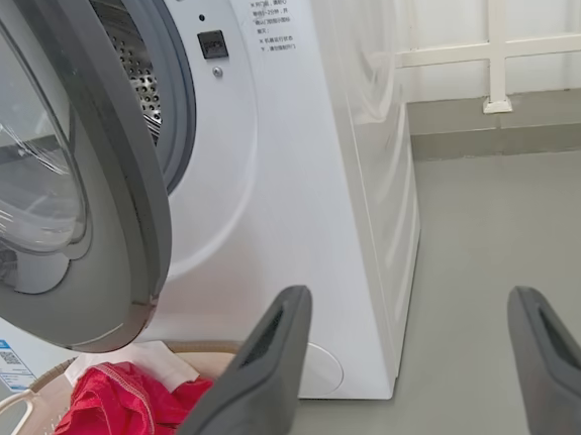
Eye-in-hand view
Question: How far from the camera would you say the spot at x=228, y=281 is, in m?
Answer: 0.563

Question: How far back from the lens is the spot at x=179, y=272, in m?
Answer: 0.577

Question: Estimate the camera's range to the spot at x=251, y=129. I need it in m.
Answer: 0.476

